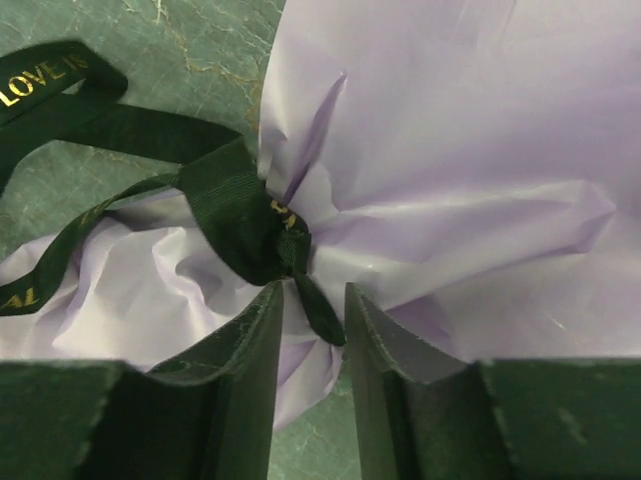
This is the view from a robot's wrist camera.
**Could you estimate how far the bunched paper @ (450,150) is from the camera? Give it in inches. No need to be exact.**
6 in

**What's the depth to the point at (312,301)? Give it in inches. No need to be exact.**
6 in

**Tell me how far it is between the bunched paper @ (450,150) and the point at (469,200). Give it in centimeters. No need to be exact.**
2 cm

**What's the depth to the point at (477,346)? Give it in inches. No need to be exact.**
7 in

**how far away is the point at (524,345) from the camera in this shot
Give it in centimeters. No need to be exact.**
16 cm

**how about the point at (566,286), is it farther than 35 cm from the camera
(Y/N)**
N

